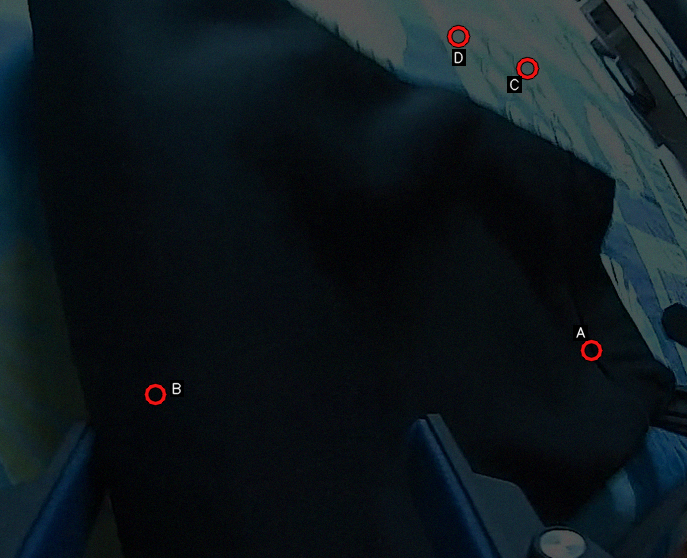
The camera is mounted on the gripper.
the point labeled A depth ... 307 mm
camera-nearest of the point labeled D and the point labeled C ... The point labeled D
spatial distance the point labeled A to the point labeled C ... 383 mm
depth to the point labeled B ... 115 mm
